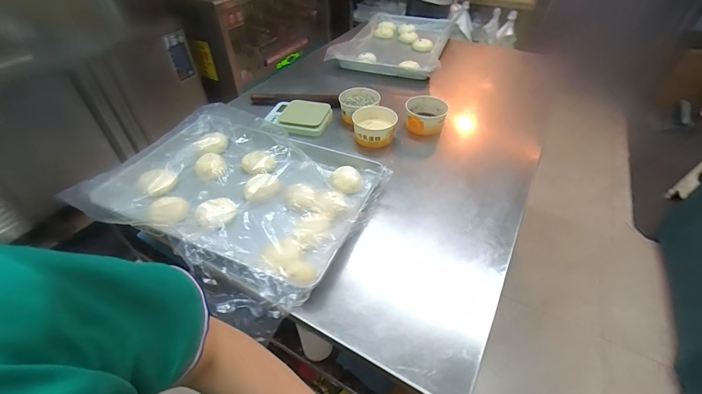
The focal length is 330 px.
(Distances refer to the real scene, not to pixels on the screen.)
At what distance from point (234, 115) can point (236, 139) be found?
98mm

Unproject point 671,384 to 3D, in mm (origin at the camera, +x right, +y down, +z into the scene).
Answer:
(1202, 702, 1246)

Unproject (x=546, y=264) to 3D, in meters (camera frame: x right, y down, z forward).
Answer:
(0.949, 0.327, 1.616)

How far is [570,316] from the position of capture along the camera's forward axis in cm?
146.7

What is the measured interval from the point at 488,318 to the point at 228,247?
0.51 metres

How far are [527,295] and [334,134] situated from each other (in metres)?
1.10

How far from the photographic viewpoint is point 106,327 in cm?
20.5

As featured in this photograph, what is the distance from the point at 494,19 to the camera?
2.28m

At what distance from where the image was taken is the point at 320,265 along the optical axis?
0.62 metres

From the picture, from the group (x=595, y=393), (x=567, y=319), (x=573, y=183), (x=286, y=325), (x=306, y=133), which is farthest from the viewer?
(x=573, y=183)

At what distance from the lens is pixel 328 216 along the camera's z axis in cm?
69.2

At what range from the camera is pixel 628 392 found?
1.24m

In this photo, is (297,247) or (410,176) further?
(410,176)

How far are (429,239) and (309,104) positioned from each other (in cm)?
62.8

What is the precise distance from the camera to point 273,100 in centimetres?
118.7

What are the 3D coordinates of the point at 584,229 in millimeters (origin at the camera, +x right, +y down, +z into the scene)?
(1274, 177, 1811)

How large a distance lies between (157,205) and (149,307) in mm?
596

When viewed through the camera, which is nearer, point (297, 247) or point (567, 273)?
point (297, 247)

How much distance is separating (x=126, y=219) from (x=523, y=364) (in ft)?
4.51

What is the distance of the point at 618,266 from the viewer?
1.68 meters

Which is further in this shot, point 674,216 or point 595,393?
point 674,216

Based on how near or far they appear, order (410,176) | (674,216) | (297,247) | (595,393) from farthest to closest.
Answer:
(674,216) > (595,393) > (410,176) > (297,247)

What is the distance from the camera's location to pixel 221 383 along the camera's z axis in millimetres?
361
